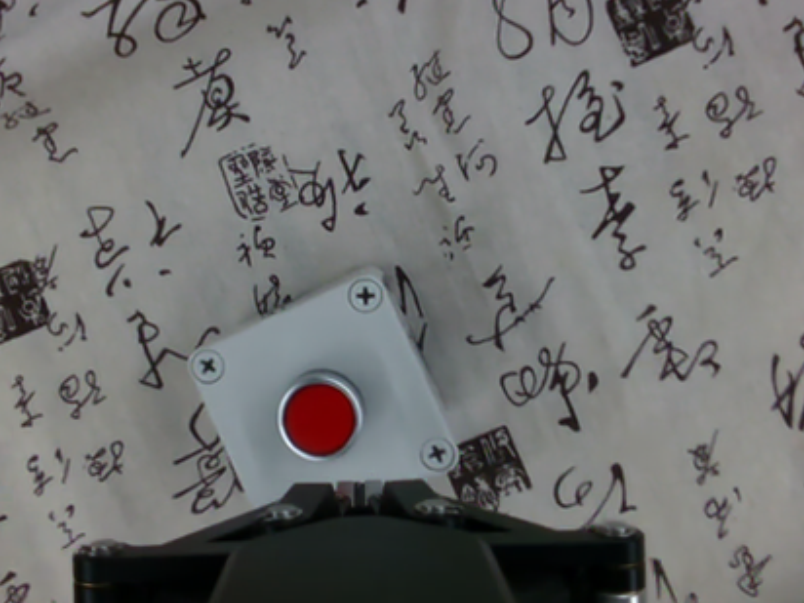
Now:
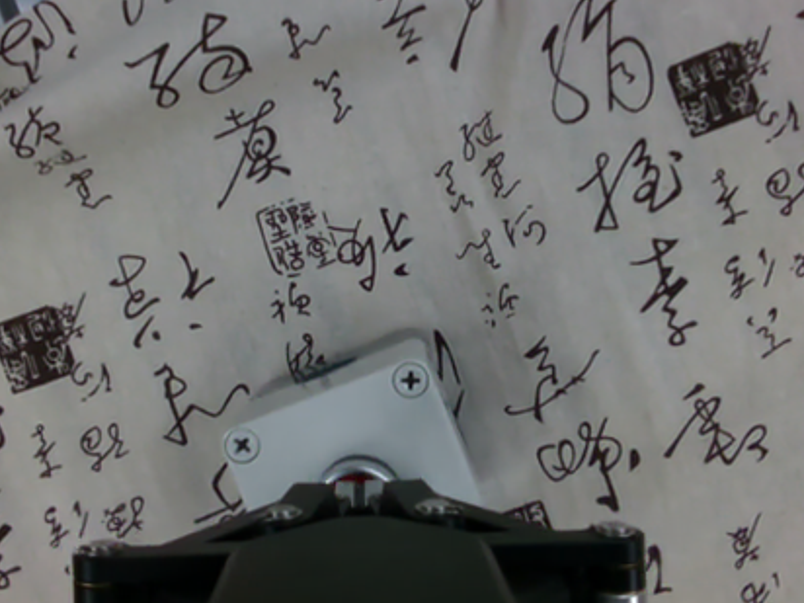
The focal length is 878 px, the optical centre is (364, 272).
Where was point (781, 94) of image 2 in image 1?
[715, 21]
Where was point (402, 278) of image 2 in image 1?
[363, 216]
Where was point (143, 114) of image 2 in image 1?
[103, 65]
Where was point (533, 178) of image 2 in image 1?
[483, 113]
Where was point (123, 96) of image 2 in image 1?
[82, 45]
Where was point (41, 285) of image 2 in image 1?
[14, 239]
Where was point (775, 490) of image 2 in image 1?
[730, 405]
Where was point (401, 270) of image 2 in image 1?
[360, 209]
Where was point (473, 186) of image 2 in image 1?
[425, 124]
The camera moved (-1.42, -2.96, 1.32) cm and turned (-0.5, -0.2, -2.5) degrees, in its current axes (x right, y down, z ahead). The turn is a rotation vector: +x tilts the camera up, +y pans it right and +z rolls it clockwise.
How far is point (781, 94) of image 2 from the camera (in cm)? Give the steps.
Same point in image 1: (715, 21)
Lens distortion: small
Corrected for the turn = (715, 21) rotated by (0.5, 0.2, 2.5) degrees = (730, 28)
Parallax in y = 28 − 94 = -66 px
Pixels from centre = 28 − 272 = -244 px
Depth = (focal length × move down − pixels from centre × move ahead) ÷ parallax = (878 × (-2.96) − (-244) × 1.32) ÷ (-66) = (-2598.88 − (-322.08)) ÷ (-66) = -2276.8 ÷ (-66) = 34.5 cm
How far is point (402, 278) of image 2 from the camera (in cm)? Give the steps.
Same point in image 1: (363, 216)
Lens distortion: small
Corrected for the turn = (363, 216) rotated by (0.5, 0.2, 2.5) degrees = (369, 208)
Parallax in y = 208 − 278 = -70 px
Pixels from centre = 208 − 272 = -64 px
Depth = (focal length × move down − pixels from centre × move ahead) ÷ parallax = (878 × (-2.96) − (-64) × 1.32) ÷ (-70) = (-2598.88 − (-84.48)) ÷ (-70) = -2514.4 ÷ (-70) = 35.9 cm
